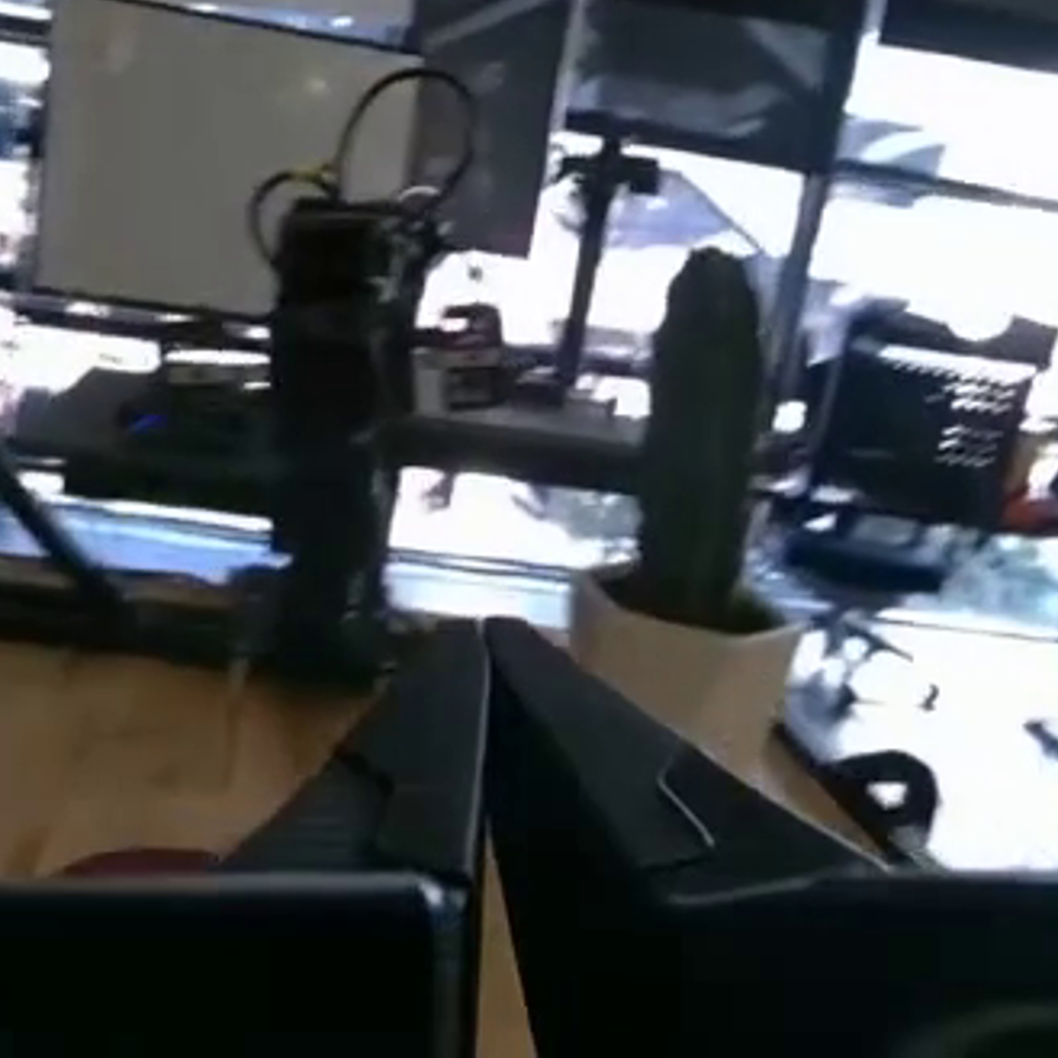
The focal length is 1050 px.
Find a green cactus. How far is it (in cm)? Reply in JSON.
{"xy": [705, 377], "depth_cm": 62.4}
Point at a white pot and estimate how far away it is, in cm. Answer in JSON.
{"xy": [705, 676], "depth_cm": 60.0}
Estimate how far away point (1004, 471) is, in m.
2.678
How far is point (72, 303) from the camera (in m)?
3.474
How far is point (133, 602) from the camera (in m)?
0.817
